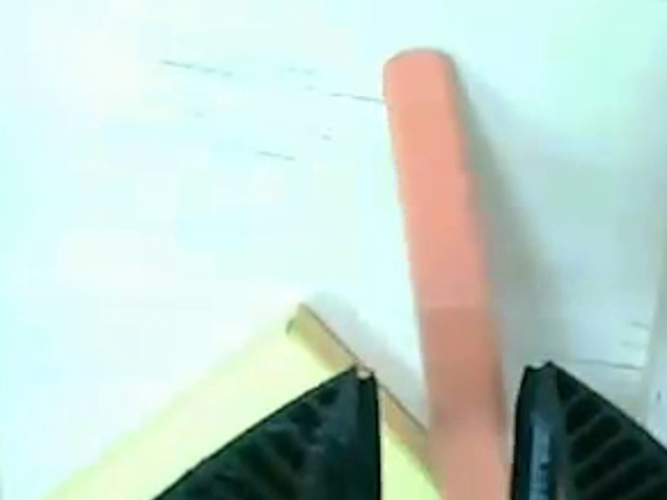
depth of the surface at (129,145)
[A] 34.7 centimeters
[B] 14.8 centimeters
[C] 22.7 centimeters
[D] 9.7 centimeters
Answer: [B]
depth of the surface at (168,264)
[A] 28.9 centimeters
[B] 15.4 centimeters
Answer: [B]
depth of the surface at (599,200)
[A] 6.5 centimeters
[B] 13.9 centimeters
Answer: [B]
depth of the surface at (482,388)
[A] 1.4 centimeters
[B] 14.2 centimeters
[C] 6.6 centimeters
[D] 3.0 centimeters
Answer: [B]
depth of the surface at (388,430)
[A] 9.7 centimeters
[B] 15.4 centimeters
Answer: [B]
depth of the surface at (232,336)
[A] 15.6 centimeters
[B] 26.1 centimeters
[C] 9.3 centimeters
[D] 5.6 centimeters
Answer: [A]
